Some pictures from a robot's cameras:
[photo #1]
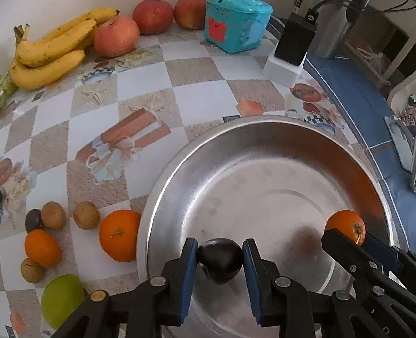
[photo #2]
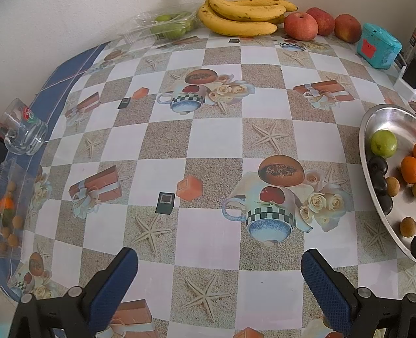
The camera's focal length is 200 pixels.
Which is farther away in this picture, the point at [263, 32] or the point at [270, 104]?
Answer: the point at [263, 32]
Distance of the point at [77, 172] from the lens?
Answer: about 267 mm
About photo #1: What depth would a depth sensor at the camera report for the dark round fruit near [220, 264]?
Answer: about 105 mm
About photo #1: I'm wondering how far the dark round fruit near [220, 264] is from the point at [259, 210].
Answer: about 78 mm
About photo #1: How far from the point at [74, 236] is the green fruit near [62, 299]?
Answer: about 63 mm
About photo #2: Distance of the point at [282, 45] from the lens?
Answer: about 325 mm
